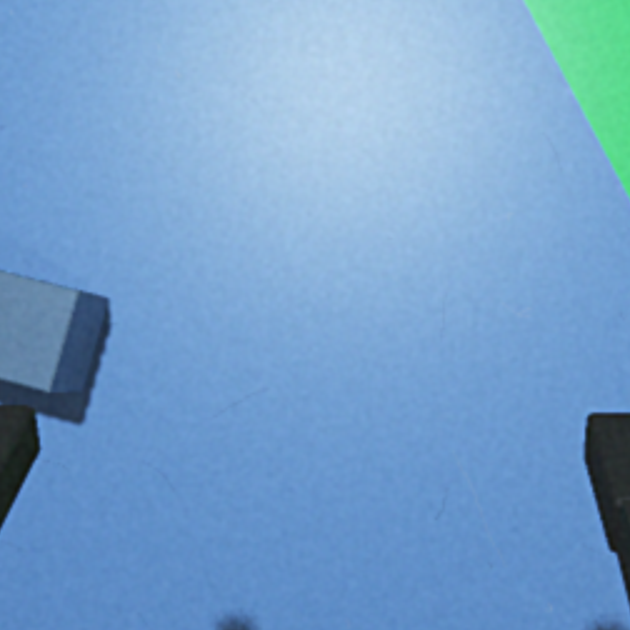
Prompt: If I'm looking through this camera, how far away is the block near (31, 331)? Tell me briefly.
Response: Depth: 245 mm.

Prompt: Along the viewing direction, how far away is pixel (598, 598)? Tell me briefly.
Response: Looks like 251 mm.

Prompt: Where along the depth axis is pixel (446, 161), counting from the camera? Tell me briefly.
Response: Roughly 260 mm.

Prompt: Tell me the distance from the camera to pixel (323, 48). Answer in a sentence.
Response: I'd say 265 mm.

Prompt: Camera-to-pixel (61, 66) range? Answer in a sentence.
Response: It's roughly 272 mm from the lens.

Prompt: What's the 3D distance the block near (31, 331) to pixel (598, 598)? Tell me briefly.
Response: roughly 143 mm

